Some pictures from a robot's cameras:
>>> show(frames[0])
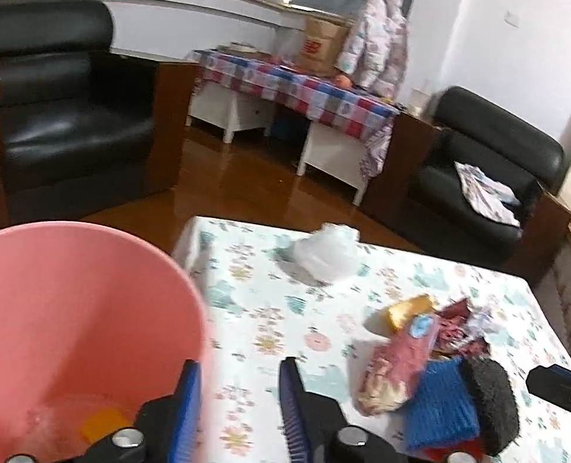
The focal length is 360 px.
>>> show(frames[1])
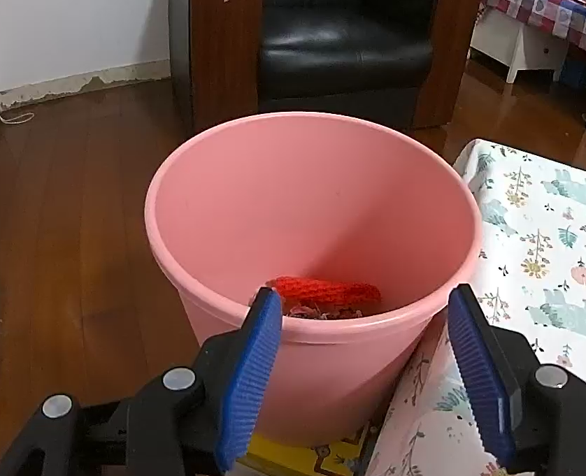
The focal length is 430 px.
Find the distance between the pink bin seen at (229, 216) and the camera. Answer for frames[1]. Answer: 37 cm
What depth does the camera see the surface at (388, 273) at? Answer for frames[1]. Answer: 39 cm
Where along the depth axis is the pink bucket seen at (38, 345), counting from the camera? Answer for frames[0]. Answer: 28 cm
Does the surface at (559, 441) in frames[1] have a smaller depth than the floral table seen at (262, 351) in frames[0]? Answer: yes
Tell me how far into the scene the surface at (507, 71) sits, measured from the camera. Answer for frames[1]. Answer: 204 cm
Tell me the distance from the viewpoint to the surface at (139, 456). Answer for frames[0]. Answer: 6 cm
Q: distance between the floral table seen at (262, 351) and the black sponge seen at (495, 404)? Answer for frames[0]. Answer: 19 cm
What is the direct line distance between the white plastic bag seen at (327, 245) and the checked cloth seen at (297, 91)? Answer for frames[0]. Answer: 161 cm
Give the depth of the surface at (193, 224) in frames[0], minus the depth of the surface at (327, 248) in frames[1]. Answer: -7 cm
